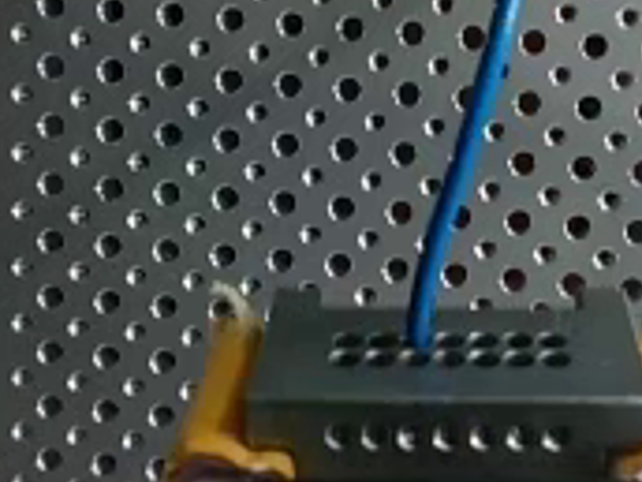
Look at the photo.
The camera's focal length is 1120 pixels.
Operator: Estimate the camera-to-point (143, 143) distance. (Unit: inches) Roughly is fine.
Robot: 15
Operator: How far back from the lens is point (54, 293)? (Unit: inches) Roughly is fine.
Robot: 16
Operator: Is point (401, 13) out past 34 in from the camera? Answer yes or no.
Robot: No
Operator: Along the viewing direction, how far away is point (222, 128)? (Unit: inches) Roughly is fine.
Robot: 15
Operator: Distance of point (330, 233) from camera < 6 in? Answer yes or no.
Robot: No
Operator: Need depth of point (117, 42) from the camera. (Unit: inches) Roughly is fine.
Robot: 15
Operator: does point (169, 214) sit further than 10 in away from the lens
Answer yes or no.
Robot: Yes
